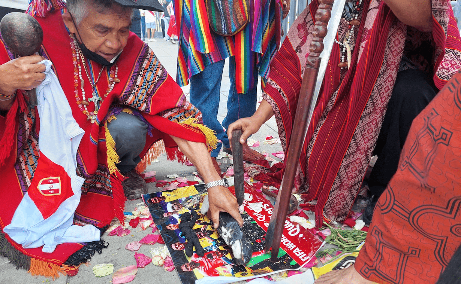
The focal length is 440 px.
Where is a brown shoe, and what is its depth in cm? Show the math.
Position in the image: (247, 153)
Endpoints: (222, 147), (265, 158)
Apparent span = sqrt((265 - 222)^2 + (158 - 147)^2) = 44 px
Actual span: about 18.6 cm
Distance from the camera = focal length * actual span / apparent span = 440 * 18.6 / 44 = 186.0 cm
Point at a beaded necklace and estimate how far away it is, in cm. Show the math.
Position in the image: (80, 80)
Endpoints: (73, 35), (95, 120)
Apparent span = sqrt((95 - 73)^2 + (120 - 35)^2) = 88 px
Actual span: about 27.6 cm
Distance from the camera = focal length * actual span / apparent span = 440 * 27.6 / 88 = 138.0 cm
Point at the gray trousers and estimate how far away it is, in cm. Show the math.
Position in the image: (128, 139)
Endpoints: (126, 113), (129, 170)
Apparent span = sqrt((129 - 126)^2 + (170 - 113)^2) = 57 px
Actual span: about 19.1 cm
Distance from the camera = focal length * actual span / apparent span = 440 * 19.1 / 57 = 147.4 cm
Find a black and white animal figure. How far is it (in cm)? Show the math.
Position in the image: (232, 235)
Endpoints: (206, 197), (249, 260)
Apparent span = sqrt((249 - 206)^2 + (260 - 197)^2) = 76 px
Actual span: about 21.8 cm
Distance from the camera = focal length * actual span / apparent span = 440 * 21.8 / 76 = 126.2 cm
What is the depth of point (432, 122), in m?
0.794
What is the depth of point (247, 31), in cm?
167.2
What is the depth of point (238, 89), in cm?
179.4
